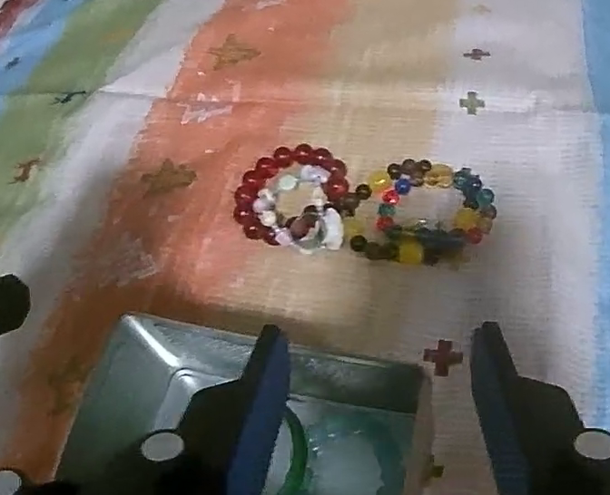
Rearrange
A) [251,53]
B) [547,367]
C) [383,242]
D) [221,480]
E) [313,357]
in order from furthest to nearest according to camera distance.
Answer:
[251,53]
[383,242]
[547,367]
[313,357]
[221,480]

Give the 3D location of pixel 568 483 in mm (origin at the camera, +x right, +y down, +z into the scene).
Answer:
(37, 35, 69)

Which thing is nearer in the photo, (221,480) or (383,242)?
(221,480)

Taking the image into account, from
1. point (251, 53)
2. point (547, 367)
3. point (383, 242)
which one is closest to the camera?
point (547, 367)

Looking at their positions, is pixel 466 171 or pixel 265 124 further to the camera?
pixel 265 124

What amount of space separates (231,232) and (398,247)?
10.0 cm

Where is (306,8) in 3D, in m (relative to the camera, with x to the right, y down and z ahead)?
(-0.003, -0.201, 0.444)

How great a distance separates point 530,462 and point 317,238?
24.6cm

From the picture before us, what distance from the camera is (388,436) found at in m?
0.249

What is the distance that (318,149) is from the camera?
35.5 cm

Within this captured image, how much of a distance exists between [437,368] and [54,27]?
0.517 meters

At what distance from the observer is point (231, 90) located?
0.404m

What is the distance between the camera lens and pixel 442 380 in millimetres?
264

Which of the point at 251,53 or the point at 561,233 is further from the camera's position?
the point at 251,53

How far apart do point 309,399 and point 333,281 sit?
70 millimetres

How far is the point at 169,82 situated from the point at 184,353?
24.9cm

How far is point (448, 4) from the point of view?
0.414 meters

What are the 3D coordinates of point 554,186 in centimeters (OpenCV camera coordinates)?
(14.6, -3.5, 30.4)

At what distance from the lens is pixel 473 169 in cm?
32.4

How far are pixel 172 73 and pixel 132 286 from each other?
19.3 cm

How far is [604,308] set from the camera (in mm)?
260

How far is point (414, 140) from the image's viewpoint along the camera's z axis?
0.347 metres

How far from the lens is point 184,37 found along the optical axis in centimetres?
45.4
